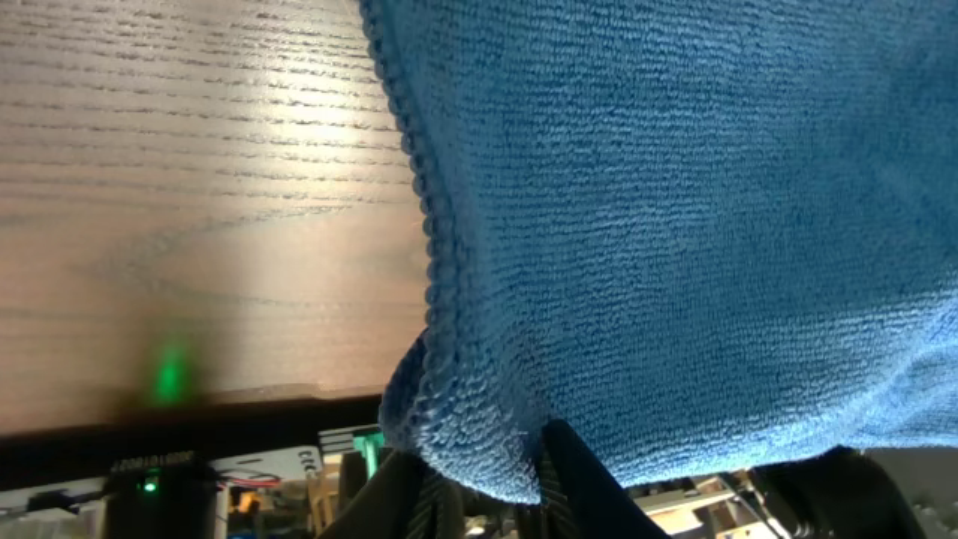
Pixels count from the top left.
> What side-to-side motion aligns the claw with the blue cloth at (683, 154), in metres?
0.061 right
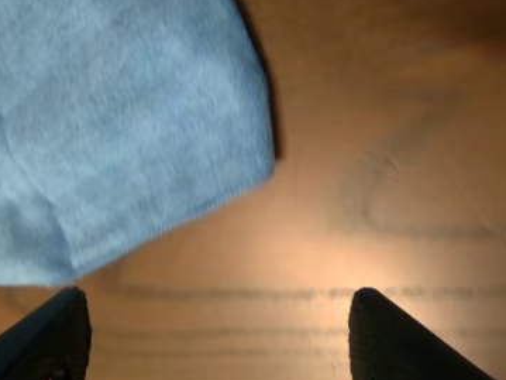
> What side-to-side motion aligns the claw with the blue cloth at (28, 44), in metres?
0.097 left
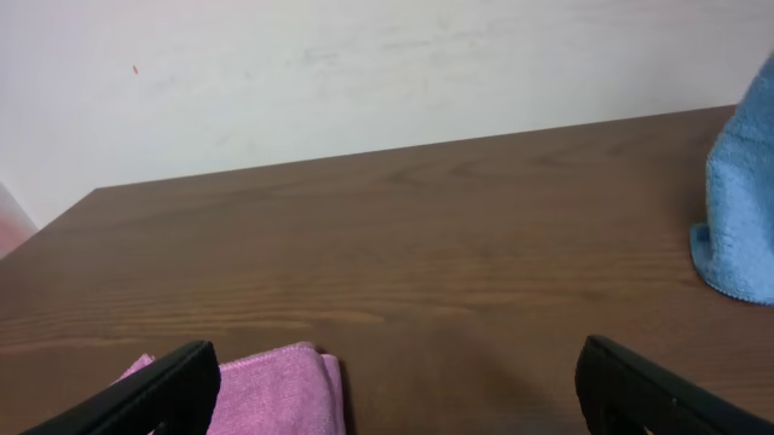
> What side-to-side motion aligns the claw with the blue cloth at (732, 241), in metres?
0.258 right
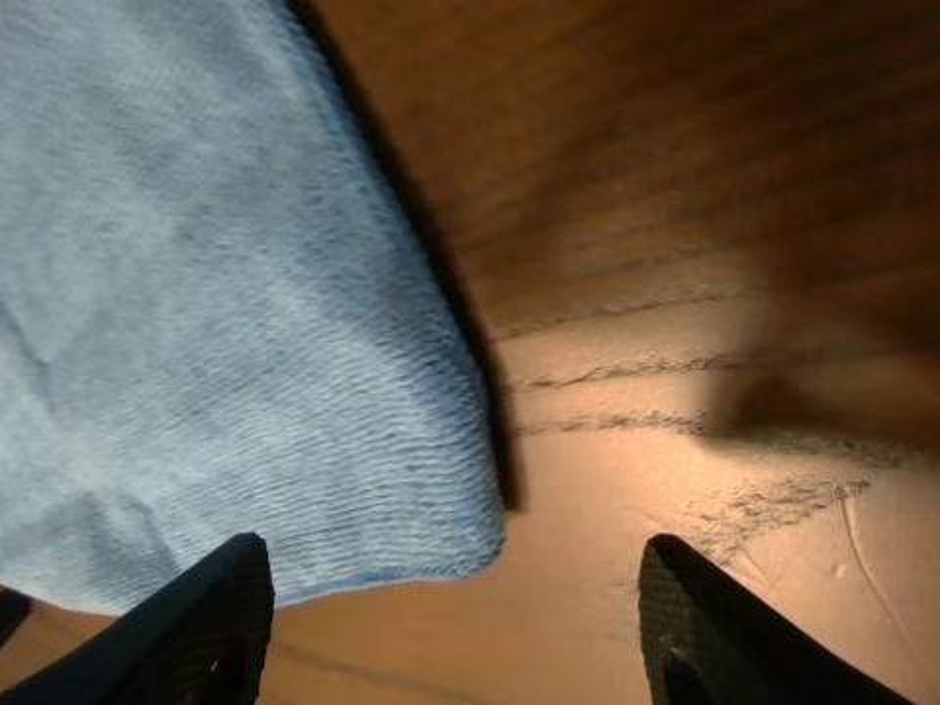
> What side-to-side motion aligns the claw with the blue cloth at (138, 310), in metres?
0.083 left
